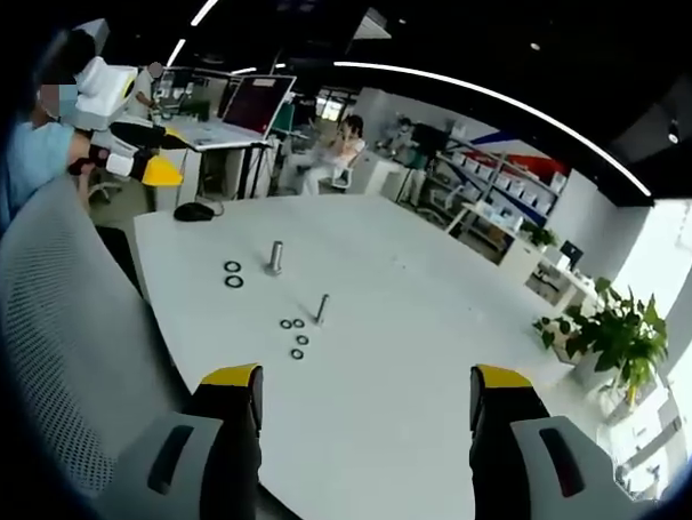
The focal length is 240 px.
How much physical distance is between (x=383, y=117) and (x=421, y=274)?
6.362 metres

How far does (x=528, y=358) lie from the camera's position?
0.454 meters

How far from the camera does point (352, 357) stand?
0.349 meters

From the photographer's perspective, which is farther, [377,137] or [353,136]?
[377,137]

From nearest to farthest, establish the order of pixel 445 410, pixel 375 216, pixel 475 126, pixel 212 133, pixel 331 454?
pixel 331 454
pixel 445 410
pixel 212 133
pixel 375 216
pixel 475 126

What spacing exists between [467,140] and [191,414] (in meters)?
6.043

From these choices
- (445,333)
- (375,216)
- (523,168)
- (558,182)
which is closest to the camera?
(445,333)

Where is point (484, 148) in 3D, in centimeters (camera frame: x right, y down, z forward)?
(309.5, -255.3, 437.0)

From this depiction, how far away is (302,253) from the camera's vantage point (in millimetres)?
556

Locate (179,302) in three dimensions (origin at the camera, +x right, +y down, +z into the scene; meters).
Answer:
(-0.268, 0.067, 0.317)

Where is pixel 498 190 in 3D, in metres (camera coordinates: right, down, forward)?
(3.218, -1.500, 4.240)

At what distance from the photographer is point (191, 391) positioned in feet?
0.701

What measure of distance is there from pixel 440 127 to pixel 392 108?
149.4cm

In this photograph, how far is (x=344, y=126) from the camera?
2384 mm

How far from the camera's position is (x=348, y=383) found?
30.6 cm

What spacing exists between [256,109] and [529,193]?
17.073ft

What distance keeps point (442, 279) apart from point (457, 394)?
0.401 m

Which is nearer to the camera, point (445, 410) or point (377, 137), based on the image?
point (445, 410)

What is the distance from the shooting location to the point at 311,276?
494 mm

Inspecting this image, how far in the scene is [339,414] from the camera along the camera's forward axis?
0.853 ft

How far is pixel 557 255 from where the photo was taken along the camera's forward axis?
2059 millimetres

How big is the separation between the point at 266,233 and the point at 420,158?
3.865 m

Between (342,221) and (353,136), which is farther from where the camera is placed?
(353,136)
